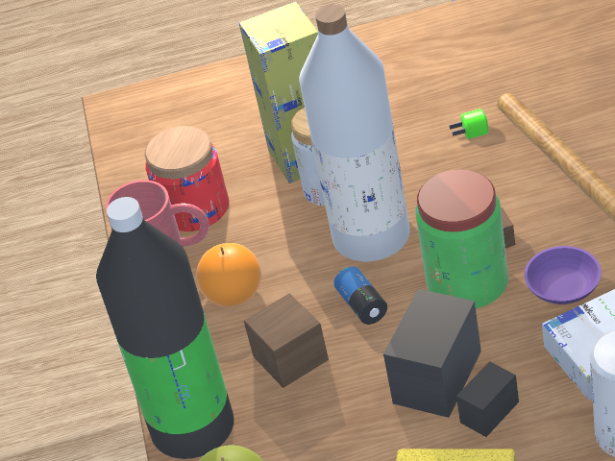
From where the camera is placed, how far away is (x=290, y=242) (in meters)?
1.961

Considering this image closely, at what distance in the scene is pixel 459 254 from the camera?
1.780 m

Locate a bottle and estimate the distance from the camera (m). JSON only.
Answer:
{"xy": [354, 141], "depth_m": 1.798}

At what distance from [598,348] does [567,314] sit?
0.152 meters

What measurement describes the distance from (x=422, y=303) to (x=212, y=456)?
0.267 metres

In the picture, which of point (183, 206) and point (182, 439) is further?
point (183, 206)

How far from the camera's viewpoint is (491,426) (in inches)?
67.69

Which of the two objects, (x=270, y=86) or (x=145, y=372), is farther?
(x=270, y=86)

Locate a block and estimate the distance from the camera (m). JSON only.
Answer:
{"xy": [286, 340], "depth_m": 1.775}

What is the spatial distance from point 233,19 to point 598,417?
5.976ft

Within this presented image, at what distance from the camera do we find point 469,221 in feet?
5.756

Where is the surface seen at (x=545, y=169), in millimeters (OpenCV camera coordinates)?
(271, -69, 1981)

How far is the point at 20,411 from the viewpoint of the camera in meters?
2.693

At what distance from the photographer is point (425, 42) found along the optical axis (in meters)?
2.180

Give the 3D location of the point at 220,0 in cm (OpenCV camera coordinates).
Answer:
(-16.9, -44.7, 338.0)

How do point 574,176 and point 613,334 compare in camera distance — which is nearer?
point 613,334

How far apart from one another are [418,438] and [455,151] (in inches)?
16.72

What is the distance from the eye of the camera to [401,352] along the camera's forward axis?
1.714m

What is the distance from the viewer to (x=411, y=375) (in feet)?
5.647
